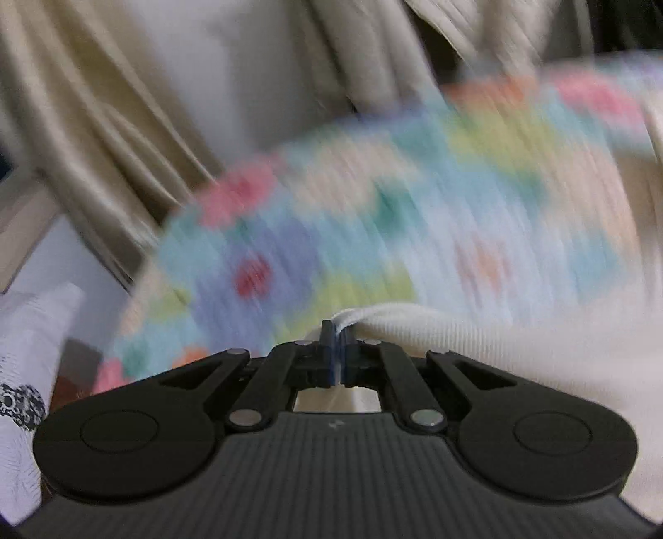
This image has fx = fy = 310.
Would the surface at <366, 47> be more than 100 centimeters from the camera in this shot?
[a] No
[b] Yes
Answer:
a
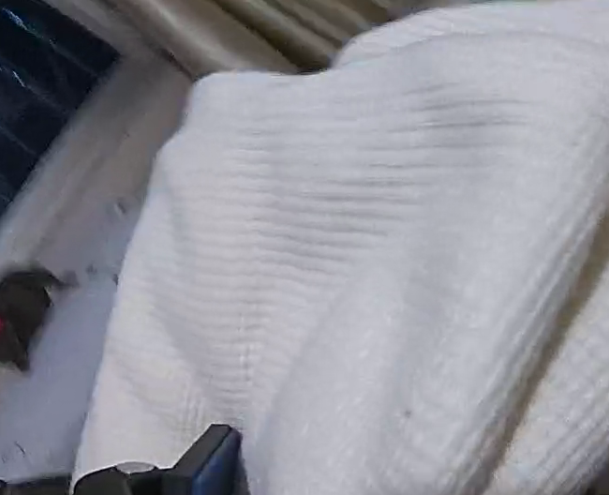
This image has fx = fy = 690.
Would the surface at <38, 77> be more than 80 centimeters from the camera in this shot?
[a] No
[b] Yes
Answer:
b
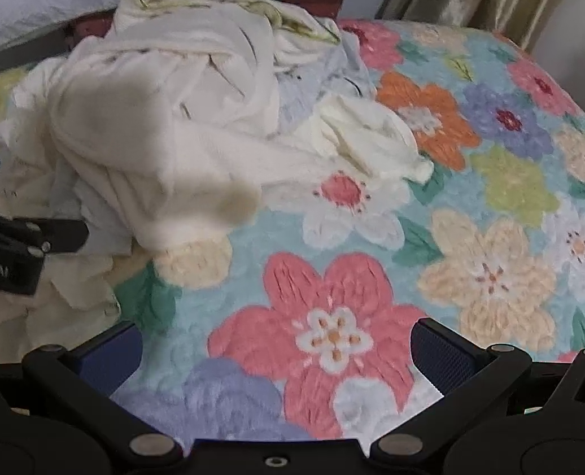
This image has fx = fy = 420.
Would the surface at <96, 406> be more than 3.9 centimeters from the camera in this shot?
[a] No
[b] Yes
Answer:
b
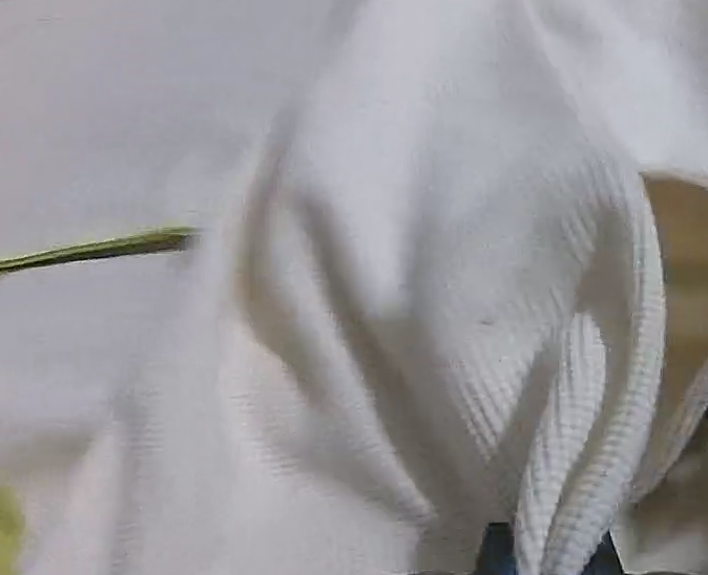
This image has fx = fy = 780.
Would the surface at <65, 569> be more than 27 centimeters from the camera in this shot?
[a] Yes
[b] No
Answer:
b
